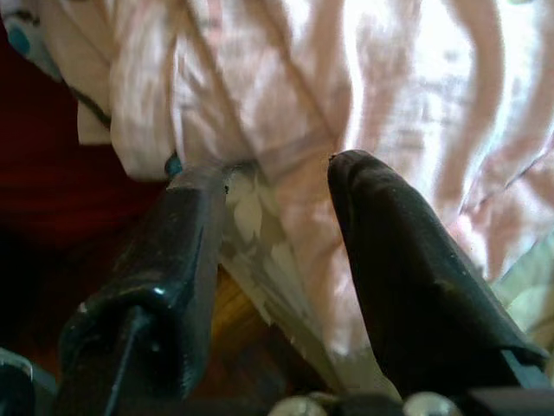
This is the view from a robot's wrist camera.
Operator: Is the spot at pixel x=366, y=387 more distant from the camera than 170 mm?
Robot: yes
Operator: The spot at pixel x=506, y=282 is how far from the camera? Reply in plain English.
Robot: 209 mm or so.
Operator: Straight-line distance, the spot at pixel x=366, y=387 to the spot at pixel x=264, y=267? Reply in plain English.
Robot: That's roughly 125 mm.
